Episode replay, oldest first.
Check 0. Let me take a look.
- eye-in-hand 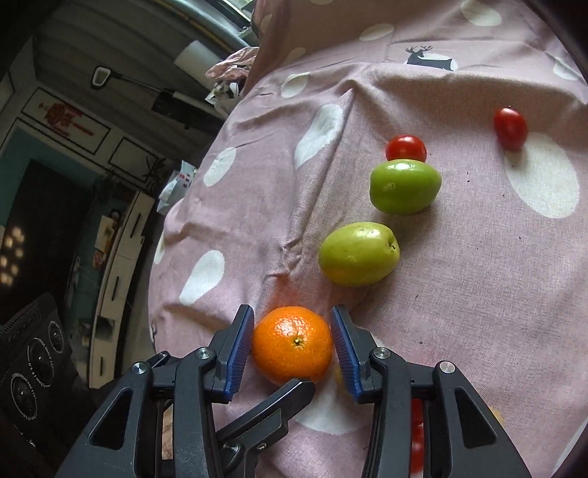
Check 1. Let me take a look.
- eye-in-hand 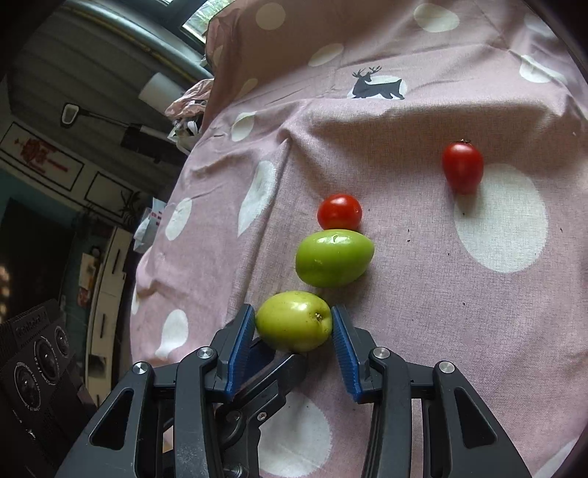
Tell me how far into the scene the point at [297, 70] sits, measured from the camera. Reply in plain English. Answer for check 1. The estimated depth of the point at [297, 70] from the camera is 29.1 centimeters.
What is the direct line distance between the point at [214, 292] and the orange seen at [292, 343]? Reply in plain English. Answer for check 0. The orange seen at [292, 343] lies at a distance from the point at [214, 292] of about 11.6 centimeters.
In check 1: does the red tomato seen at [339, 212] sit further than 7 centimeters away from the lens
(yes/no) Yes
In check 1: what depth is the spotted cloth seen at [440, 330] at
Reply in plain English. The camera sees the spotted cloth seen at [440, 330] at a depth of 9.2 centimeters.
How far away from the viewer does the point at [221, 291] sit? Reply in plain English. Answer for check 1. The distance between the camera and the point at [221, 291] comes out to 19.0 centimeters.
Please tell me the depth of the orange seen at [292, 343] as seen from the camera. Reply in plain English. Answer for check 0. The orange seen at [292, 343] is at a depth of 10.2 centimeters.
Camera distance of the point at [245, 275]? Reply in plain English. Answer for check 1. Seen from the camera, the point at [245, 275] lies at a depth of 14.6 centimeters.
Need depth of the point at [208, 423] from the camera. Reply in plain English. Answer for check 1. The range from the camera to the point at [208, 423] is 4.6 centimeters.
